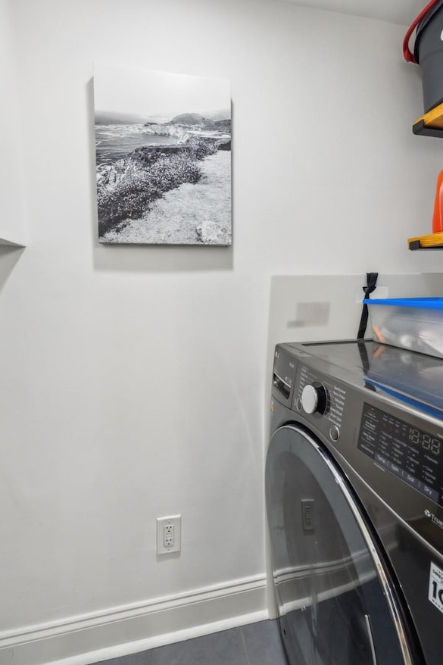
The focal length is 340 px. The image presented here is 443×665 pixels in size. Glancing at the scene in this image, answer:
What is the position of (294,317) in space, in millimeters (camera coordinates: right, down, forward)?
(259, -52, 1197)

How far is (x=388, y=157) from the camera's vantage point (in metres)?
1.23

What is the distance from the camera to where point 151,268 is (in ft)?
3.59

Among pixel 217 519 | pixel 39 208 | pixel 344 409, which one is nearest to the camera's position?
pixel 344 409

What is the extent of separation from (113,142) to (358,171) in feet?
2.74

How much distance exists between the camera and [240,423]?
47.8 inches

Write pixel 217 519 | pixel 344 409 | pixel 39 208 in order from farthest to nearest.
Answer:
pixel 217 519, pixel 39 208, pixel 344 409

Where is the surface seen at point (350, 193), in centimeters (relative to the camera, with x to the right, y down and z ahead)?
(46, -50, 121)

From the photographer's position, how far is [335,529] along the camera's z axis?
64 centimetres

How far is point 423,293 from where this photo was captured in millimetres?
1290

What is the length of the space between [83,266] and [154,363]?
377 millimetres

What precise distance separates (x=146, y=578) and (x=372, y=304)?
1209 mm

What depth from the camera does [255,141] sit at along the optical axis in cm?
112

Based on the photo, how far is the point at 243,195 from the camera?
3.71 feet

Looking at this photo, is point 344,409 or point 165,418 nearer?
point 344,409

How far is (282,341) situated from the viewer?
1.20m

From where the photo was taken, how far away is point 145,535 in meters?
1.17

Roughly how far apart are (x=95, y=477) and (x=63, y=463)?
0.11m

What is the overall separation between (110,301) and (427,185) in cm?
123

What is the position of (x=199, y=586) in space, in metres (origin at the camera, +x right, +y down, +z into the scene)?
(-0.08, 0.91, 1.22)

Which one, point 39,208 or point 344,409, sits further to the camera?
point 39,208

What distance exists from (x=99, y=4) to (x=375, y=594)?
1.56 meters

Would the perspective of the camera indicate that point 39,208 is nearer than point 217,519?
Yes
